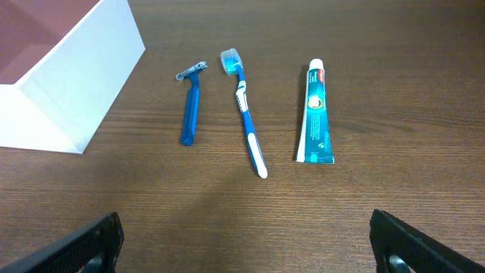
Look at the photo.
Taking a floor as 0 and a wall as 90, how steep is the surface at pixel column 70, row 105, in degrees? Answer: 88
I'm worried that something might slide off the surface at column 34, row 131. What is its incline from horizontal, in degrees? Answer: 89
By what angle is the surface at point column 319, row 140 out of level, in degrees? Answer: 15
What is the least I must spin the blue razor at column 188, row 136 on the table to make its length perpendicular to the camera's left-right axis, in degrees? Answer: 4
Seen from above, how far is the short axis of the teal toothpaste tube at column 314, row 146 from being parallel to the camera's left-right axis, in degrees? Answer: 7
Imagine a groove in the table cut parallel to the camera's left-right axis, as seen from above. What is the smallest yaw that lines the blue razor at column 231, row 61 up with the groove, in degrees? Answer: 76
